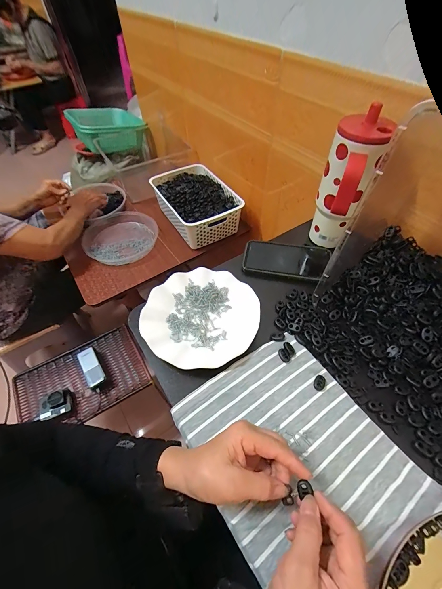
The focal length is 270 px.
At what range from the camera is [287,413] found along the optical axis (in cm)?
35.2

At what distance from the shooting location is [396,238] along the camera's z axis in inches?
16.90

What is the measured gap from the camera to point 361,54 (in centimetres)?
67.1

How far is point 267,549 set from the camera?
27.4 cm

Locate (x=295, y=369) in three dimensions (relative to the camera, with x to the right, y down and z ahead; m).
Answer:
(0.109, 0.109, 0.388)

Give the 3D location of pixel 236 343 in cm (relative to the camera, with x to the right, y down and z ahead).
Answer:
(2.3, 7.5, 40.3)

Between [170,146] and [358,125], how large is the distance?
1074 millimetres

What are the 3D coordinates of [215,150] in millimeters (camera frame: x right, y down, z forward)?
(-25, -618, 1137)

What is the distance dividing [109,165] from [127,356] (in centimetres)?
96.9

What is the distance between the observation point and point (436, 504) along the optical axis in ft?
0.949

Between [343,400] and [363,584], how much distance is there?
0.182 meters

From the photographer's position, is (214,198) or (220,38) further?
(214,198)

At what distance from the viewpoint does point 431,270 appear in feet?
1.321

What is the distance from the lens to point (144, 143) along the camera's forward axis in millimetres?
1316

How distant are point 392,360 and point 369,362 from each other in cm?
2.9

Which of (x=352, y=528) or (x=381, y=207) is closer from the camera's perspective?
(x=352, y=528)

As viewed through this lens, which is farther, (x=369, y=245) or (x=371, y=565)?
(x=369, y=245)

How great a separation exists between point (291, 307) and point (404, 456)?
240 mm

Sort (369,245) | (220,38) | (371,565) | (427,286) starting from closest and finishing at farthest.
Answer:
(371,565) < (427,286) < (369,245) < (220,38)

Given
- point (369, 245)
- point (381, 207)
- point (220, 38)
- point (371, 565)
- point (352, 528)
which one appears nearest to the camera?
point (352, 528)

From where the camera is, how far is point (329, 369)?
0.386 metres

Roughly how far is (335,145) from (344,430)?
41.7 centimetres

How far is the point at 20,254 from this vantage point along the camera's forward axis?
2.324ft
